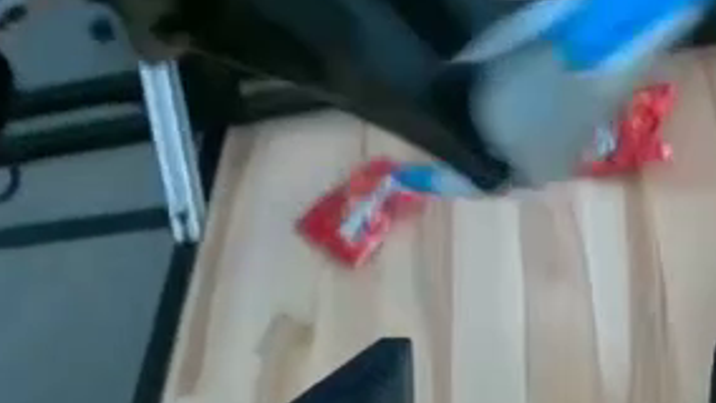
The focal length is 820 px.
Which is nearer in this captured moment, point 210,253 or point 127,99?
point 210,253

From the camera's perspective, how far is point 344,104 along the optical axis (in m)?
0.164

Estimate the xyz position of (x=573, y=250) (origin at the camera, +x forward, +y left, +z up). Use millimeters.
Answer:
(502, -136, -31)

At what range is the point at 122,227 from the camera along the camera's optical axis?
1.922 metres

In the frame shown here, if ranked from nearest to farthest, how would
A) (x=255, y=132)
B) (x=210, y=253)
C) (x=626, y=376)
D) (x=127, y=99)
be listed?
(x=626, y=376), (x=210, y=253), (x=255, y=132), (x=127, y=99)

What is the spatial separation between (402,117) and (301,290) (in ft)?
1.343

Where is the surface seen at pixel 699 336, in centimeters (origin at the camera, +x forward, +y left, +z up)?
(43.6, -19.2, -7.6)

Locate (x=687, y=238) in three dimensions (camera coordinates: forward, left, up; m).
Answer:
(0.479, -0.202, -0.022)

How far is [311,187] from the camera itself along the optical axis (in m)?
0.616

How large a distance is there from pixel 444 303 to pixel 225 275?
0.162 meters

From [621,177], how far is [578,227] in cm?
4.9

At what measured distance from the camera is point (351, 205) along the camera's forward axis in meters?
0.575

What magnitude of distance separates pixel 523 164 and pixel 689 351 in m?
0.338

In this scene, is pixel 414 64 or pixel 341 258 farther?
pixel 341 258

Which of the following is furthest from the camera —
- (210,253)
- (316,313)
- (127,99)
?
(127,99)

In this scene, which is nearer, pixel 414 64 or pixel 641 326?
pixel 414 64

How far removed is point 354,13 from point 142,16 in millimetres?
36

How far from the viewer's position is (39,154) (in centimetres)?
74.3

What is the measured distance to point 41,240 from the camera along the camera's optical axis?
1981 millimetres

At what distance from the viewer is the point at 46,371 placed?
1713mm

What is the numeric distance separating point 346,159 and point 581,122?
0.494 metres

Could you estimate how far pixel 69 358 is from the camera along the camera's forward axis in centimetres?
171.9

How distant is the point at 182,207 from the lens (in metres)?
0.623
